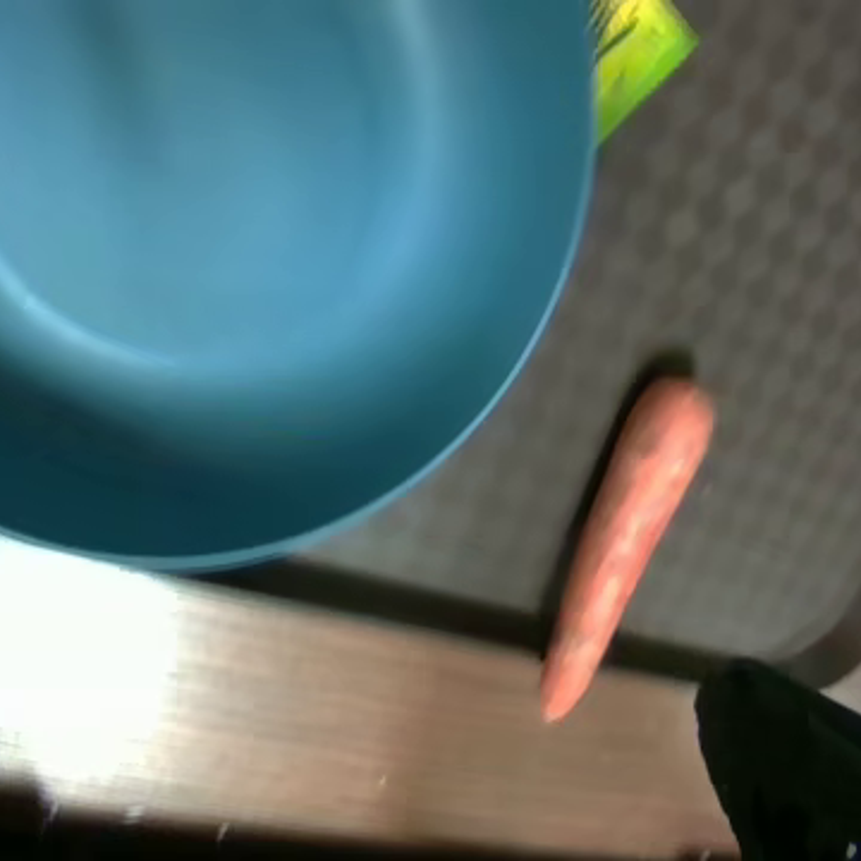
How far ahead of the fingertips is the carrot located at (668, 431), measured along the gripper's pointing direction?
6.7 inches

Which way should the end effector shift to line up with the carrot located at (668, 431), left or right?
Right

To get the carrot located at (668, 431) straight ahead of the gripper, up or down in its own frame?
Down

